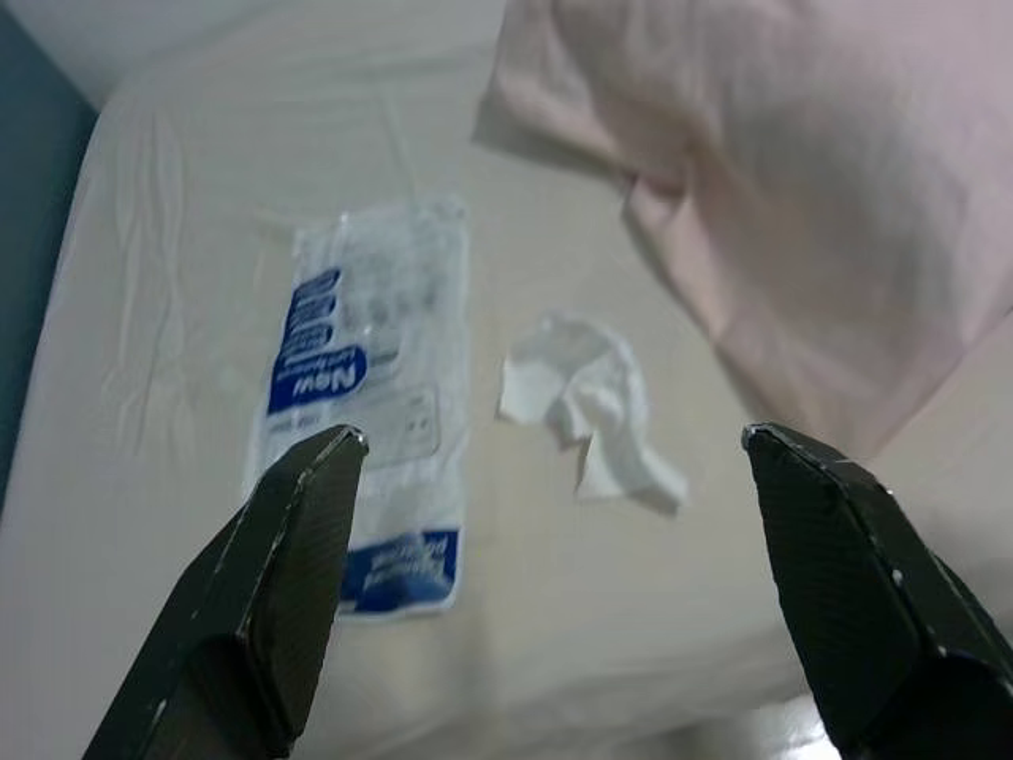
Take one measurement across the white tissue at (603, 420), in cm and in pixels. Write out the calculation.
Real size: about 14.6 cm
Opposite edges: (526, 338), (680, 501)
Size in pixels = sqrt((680 - 526)^2 + (501 - 338)^2) = 224 px
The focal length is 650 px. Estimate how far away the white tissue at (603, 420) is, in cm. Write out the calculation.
Distance from the camera = focal length * real size / size in pixels = 650 * 14.6 / 224 = 42.4 cm
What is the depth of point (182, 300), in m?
0.586
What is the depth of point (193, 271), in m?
0.601
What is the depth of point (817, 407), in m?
0.335
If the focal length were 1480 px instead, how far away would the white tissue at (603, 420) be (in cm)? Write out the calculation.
Distance from the camera = focal length * real size / size in pixels = 1480 * 14.6 / 224 = 96.5 cm
